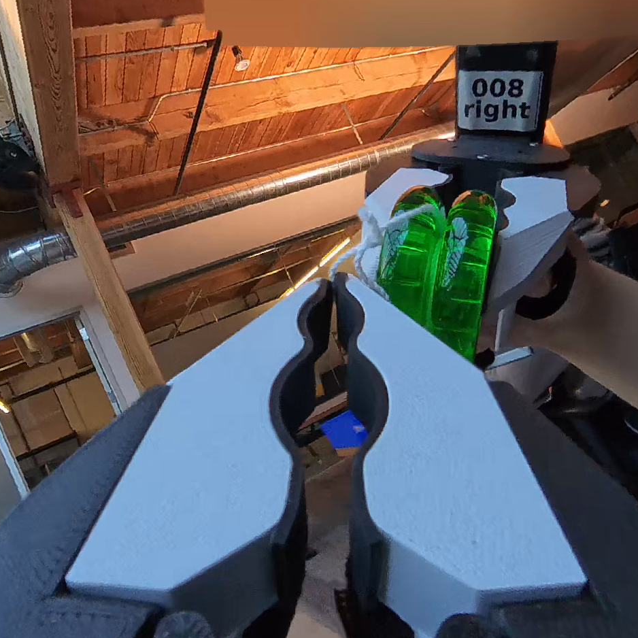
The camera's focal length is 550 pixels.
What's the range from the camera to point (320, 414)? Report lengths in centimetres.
about 341.5 centimetres
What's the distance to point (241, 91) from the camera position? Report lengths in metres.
about 4.708 metres
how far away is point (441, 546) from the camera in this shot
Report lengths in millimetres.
about 68 millimetres
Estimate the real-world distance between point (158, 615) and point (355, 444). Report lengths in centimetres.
about 188.9 centimetres
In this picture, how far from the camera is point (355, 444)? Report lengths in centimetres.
about 190.1 centimetres
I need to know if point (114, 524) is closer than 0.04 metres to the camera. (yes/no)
no
